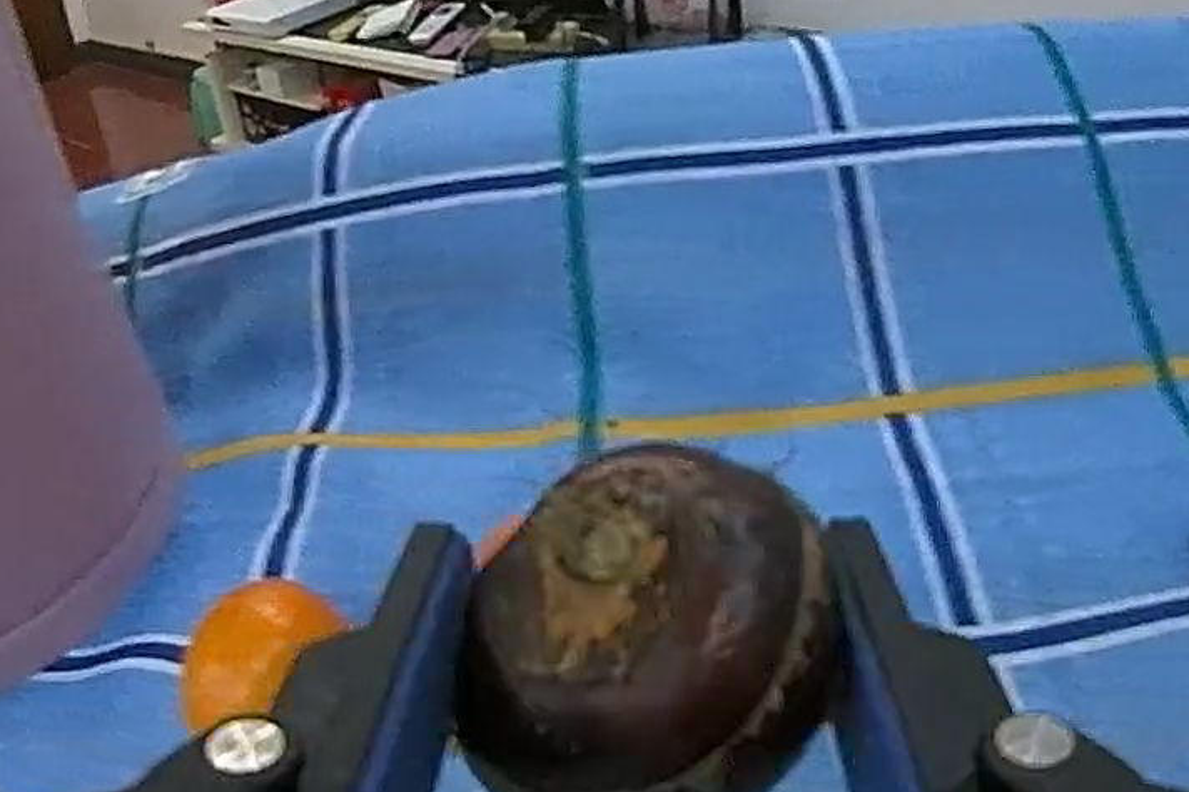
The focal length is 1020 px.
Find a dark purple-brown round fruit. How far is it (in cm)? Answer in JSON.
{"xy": [653, 640], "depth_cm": 9.5}
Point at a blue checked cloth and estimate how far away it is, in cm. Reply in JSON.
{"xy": [839, 263], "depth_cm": 28.1}
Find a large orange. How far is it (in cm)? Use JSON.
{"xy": [254, 632], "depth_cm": 17.6}
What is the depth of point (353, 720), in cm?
8.0
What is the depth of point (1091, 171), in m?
0.283
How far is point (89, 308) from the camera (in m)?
0.229
